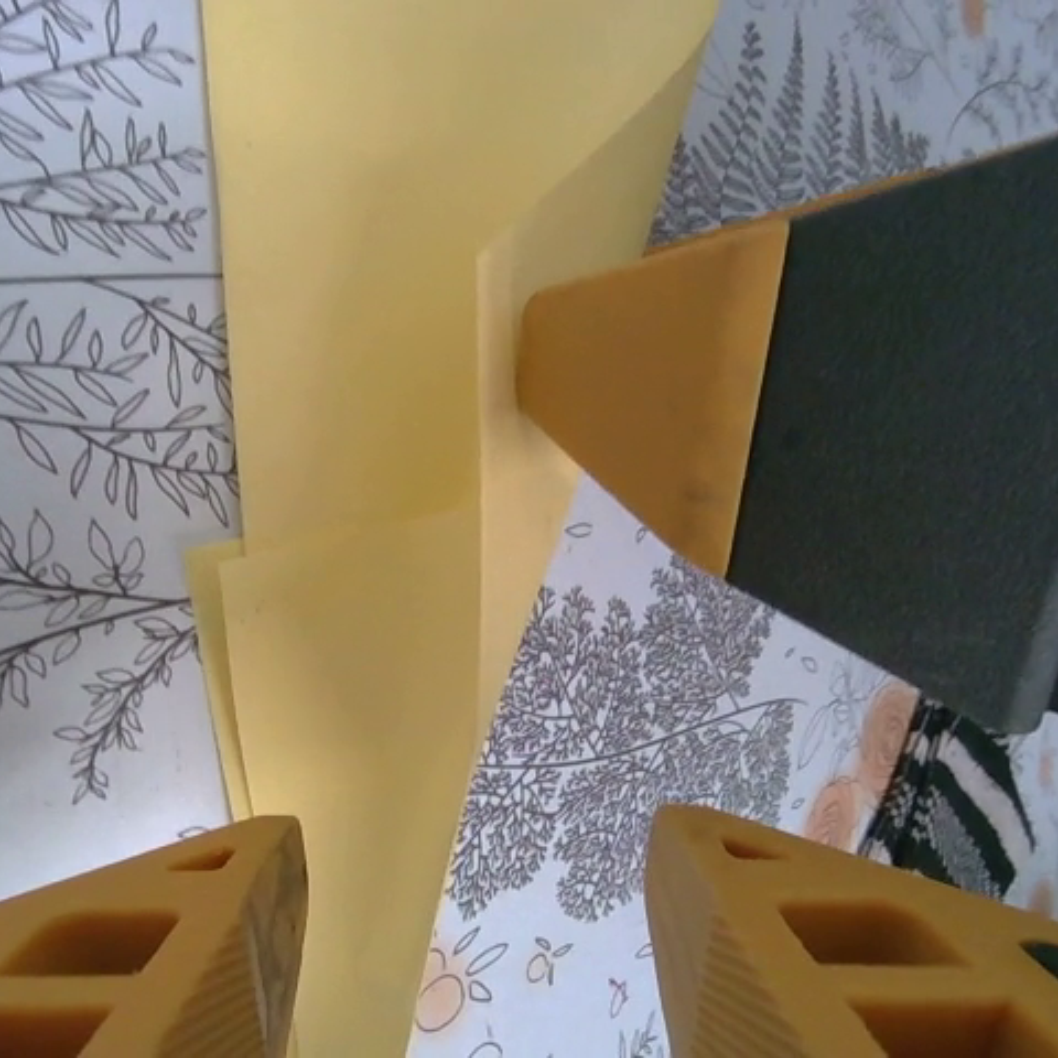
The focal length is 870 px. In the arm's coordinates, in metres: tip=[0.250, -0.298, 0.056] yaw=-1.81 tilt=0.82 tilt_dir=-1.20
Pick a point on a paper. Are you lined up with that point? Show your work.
Paper: at (351, 651)
Spot straight below the gripper: (267, 763)
Offset right in the image ≈ 0.015 m
Offset up in the image ≈ 0.015 m
Image right, in the arm's axes = (cos(yaw), sin(yaw)) = (cos(-1.81), sin(-1.81)) = (-0.237, -0.972)
Image up, in the arm's axes = (-sin(yaw), cos(yaw)) = (0.972, -0.237)
Move = offset right · image right + offset up · image up = 0.015 · (-0.237, -0.972) + 0.015 · (0.972, -0.237) = (0.011, -0.018) m
Target = tip + move = (0.250, -0.298) + (0.011, -0.018) = (0.261, -0.316) m
Distance to move = √(0.011² + (-0.018)²) = 0.021 m
Lined up (within 0.02 m)? 0.021 ≥ 0.02, so no
